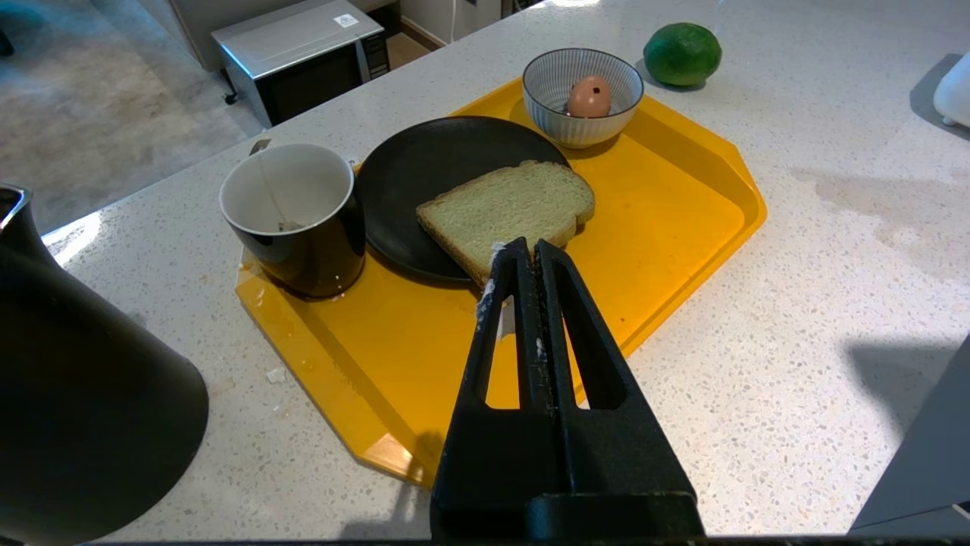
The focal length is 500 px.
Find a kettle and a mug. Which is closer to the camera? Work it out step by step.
Kettle: pixel (102, 391), depth ≈ 25.4 cm
Mug: pixel (288, 194), depth ≈ 38.1 cm
Depths: 25.4 < 38.1
Closer: kettle
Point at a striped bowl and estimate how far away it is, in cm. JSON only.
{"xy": [561, 67], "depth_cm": 50.5}
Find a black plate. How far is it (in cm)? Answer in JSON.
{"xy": [445, 150], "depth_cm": 48.7}
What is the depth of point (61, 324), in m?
0.231
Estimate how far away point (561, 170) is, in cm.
44.5
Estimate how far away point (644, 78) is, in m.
0.584
